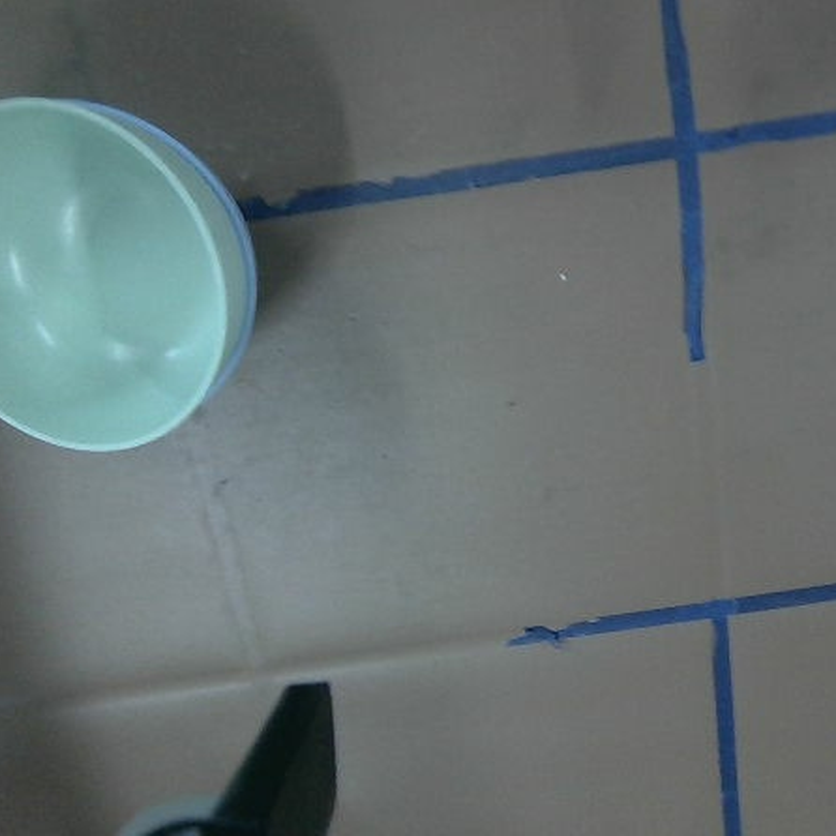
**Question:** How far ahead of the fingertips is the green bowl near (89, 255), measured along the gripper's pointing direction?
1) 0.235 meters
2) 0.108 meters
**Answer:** 1) 0.235 meters

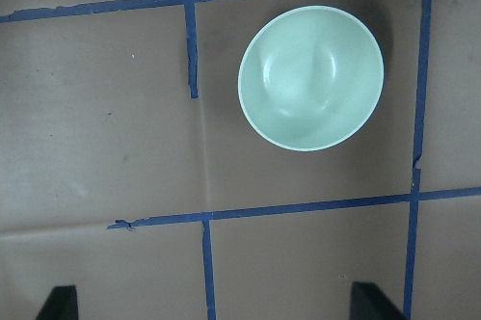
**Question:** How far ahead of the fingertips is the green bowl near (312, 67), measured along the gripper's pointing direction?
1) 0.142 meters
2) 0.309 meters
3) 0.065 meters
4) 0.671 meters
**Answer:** 2) 0.309 meters

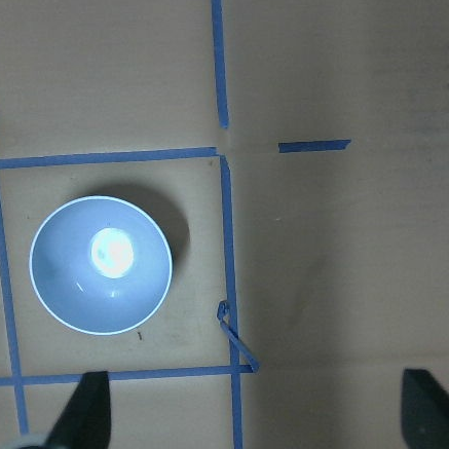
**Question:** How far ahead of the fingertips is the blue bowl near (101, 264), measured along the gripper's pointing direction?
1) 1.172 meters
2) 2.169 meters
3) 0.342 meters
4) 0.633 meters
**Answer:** 3) 0.342 meters

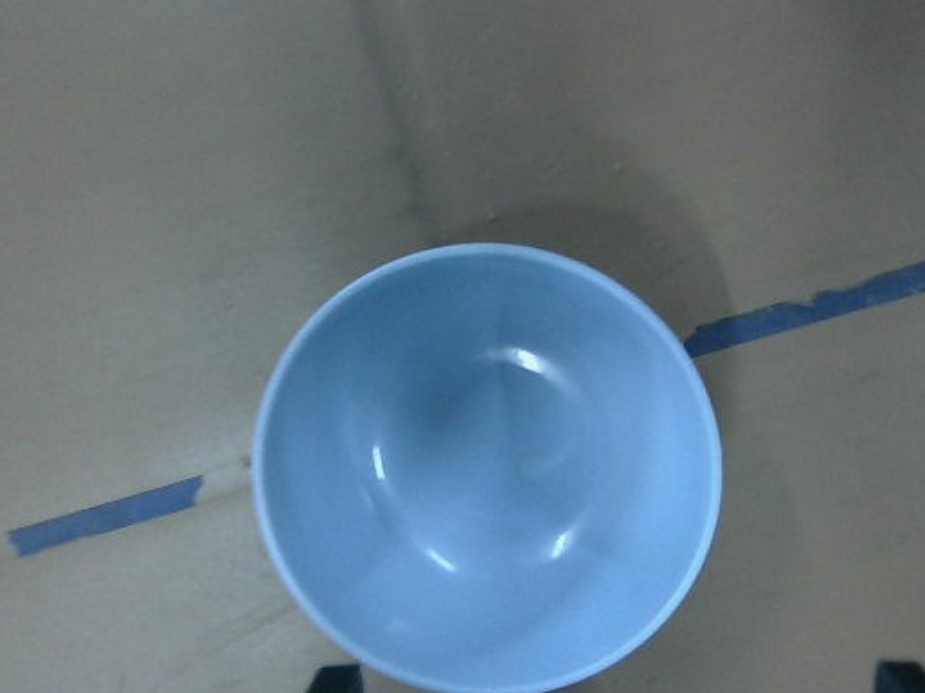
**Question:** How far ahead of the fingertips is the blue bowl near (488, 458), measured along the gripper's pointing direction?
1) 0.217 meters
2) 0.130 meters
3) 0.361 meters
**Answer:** 2) 0.130 meters

